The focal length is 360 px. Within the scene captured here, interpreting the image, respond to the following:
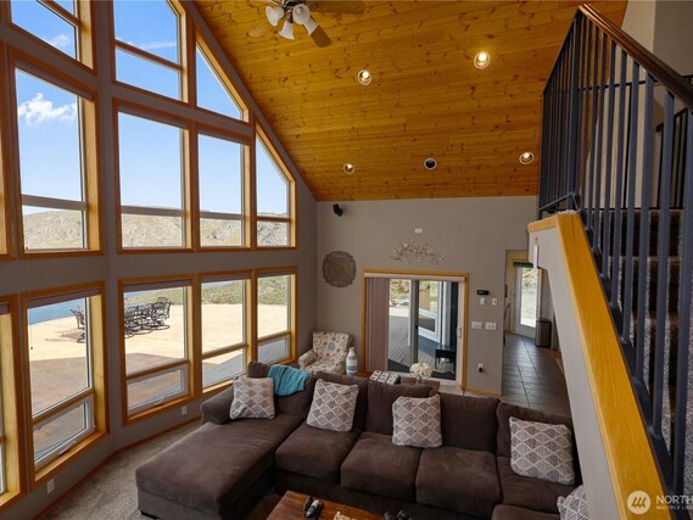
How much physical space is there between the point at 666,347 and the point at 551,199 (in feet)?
4.24

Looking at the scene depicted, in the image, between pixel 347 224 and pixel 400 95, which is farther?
pixel 347 224

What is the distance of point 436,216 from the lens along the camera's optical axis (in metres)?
6.44

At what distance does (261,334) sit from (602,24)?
230 inches

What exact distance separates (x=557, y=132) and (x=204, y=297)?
15.1 feet

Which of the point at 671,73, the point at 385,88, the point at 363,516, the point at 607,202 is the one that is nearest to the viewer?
the point at 671,73

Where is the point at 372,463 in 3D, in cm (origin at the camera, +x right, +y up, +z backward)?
(23, -183, -323)

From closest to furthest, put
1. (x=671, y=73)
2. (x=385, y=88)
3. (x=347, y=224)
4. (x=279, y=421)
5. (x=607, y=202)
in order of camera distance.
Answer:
1. (x=671, y=73)
2. (x=607, y=202)
3. (x=279, y=421)
4. (x=385, y=88)
5. (x=347, y=224)

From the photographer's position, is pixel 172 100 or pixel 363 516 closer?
pixel 363 516

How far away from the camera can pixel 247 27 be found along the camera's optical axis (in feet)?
15.1

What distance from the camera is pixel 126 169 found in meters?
4.22

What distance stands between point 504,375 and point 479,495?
4.67 metres

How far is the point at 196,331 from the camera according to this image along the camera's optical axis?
4920 millimetres

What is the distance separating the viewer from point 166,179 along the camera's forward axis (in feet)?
15.2

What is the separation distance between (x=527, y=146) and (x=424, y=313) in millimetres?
3838

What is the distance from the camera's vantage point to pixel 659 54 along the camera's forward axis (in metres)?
2.89

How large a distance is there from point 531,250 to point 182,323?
4.38m

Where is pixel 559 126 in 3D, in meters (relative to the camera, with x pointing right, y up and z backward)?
(1.23, 0.77, -2.06)

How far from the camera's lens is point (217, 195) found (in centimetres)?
532

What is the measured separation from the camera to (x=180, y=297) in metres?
4.85

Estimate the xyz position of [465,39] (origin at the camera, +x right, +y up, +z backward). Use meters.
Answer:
(1.33, 2.46, -3.99)

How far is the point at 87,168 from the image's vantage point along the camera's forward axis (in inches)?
151

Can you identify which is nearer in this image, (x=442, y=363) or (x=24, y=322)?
(x=24, y=322)
